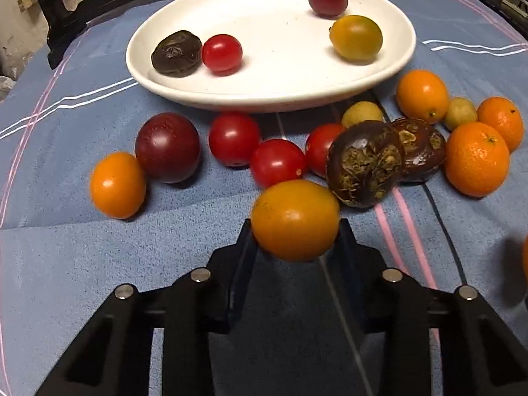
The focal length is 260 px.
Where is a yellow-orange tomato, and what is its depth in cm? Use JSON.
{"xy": [295, 219], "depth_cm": 9.6}
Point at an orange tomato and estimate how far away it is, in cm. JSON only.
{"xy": [117, 185], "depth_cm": 11.3}
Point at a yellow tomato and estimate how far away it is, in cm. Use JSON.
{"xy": [356, 38], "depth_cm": 17.2}
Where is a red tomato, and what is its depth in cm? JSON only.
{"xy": [222, 52], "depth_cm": 16.8}
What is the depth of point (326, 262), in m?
0.12
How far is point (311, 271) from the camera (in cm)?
11.6
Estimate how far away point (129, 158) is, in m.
0.13
